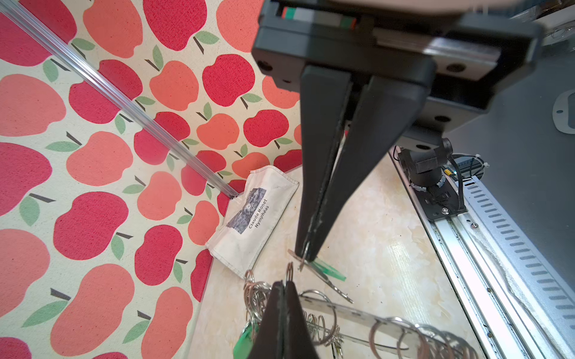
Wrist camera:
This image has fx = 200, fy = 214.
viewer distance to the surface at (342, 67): 0.077 metres
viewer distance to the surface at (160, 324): 0.610 metres
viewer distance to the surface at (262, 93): 0.693 metres
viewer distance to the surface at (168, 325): 0.625 metres
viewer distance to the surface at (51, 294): 0.462 metres
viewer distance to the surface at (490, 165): 0.432 metres
